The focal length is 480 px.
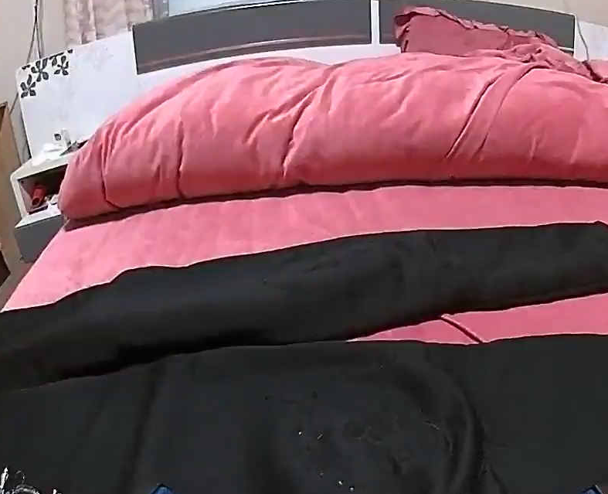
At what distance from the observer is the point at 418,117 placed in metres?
0.727

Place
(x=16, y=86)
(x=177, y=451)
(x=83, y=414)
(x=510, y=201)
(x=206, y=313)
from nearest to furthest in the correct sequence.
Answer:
1. (x=177, y=451)
2. (x=83, y=414)
3. (x=206, y=313)
4. (x=510, y=201)
5. (x=16, y=86)

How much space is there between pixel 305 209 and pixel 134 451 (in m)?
0.458

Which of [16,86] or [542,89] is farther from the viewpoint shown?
[16,86]

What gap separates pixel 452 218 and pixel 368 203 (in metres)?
0.130

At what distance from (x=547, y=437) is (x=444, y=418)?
0.079 meters

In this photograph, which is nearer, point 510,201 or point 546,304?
point 546,304

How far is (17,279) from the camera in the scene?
72.16 inches

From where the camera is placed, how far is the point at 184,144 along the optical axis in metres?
0.742

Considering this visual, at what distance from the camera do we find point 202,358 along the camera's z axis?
0.395 metres

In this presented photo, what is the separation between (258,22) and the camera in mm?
1744

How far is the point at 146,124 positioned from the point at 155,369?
49.7 cm

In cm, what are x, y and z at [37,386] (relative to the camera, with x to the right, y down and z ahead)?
(-26.0, 11.6, 39.0)

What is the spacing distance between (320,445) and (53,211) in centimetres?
168.7

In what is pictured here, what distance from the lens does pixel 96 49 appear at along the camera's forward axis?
1.704m

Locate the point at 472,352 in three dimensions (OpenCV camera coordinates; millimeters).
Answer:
(138, 84, 366)

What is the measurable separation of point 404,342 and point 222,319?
0.161 metres

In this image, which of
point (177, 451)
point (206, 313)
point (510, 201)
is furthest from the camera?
point (510, 201)

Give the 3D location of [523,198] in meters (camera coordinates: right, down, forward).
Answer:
(0.346, -0.089, 0.706)

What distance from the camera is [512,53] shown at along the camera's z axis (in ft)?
4.302

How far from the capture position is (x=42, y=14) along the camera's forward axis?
1.715 m

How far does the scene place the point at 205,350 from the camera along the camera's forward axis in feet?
1.322

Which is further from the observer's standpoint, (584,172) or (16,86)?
(16,86)
